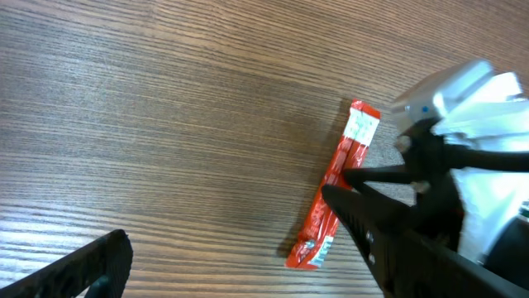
Question: How would the gripper need to translate, in its own coordinates, for its tips to touch the red packet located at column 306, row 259?
A. right by 0.04 m / up by 0.11 m / forward by 0.09 m
B. left by 0.04 m / down by 0.11 m / forward by 0.09 m
C. right by 0.04 m / down by 0.11 m / forward by 0.09 m
D. left by 0.04 m / up by 0.11 m / forward by 0.09 m
Answer: C

